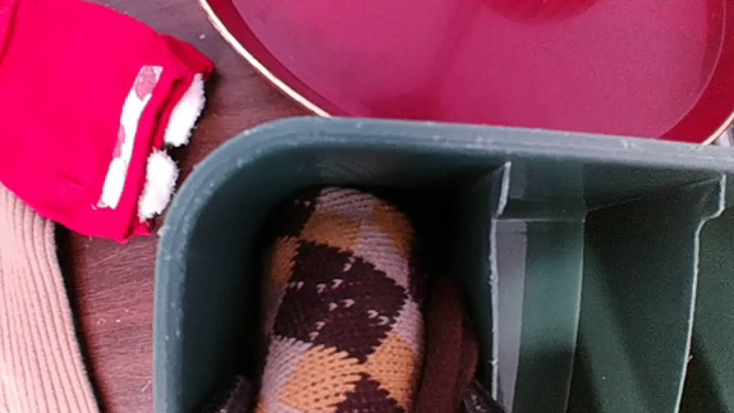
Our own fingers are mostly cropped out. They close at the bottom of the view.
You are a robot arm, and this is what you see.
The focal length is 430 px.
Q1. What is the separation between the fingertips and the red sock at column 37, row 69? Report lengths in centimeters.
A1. About 17.2 cm.

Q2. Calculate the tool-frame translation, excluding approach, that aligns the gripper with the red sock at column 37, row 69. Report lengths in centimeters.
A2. Left: 13.1 cm / up: 6.5 cm.

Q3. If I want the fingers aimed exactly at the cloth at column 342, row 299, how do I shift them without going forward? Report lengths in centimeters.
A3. Left: 0.2 cm / up: 2.9 cm.

